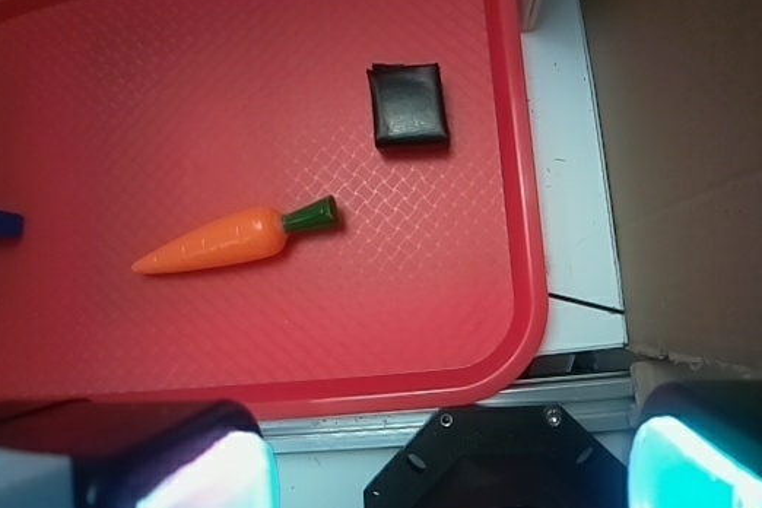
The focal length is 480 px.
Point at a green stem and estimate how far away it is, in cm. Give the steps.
Pixel: (311, 215)
Edges: (284, 227), (338, 209)
Size in the image = sqrt((338 - 284)^2 + (227 - 209)^2) = 57 px
True size ≈ 3.3 cm
Depth = focal length * true size / size in the image = 480 * 3.3 / 57 = 27.8 cm
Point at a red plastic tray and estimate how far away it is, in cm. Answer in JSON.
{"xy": [526, 191], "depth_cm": 27.6}
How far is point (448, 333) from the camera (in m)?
0.284
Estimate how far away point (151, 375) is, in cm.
28.5
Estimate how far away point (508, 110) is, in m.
0.280
